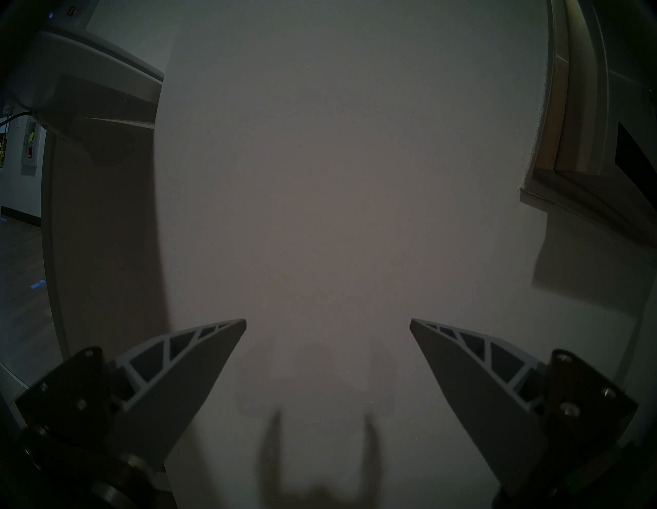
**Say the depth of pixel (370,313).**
8.2 in

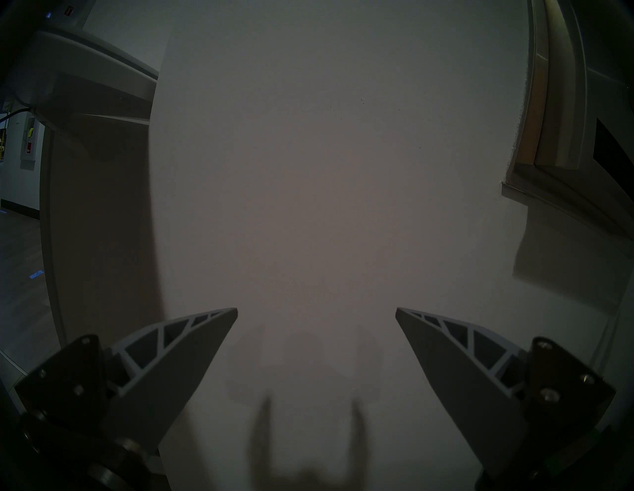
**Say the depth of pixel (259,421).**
9.7 in

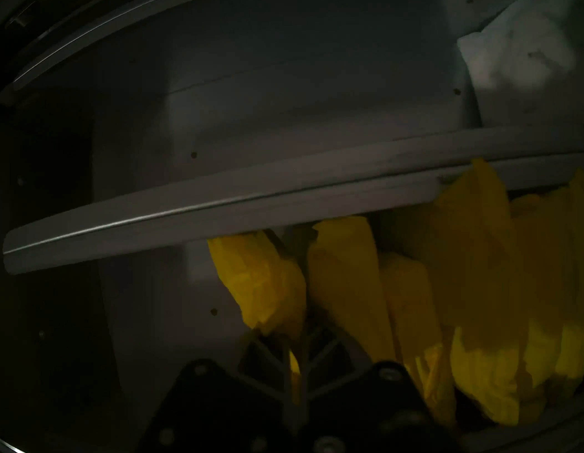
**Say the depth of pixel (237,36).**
6.1 in

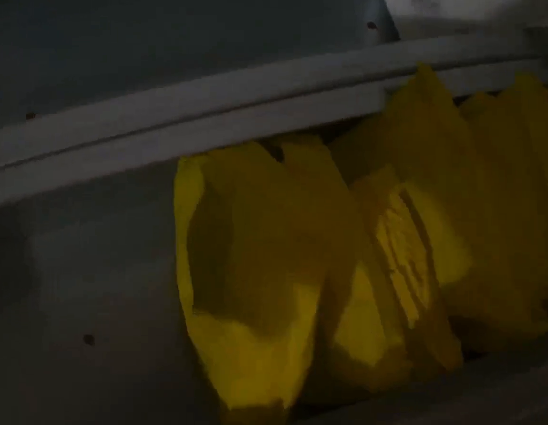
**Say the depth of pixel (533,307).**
6.4 in

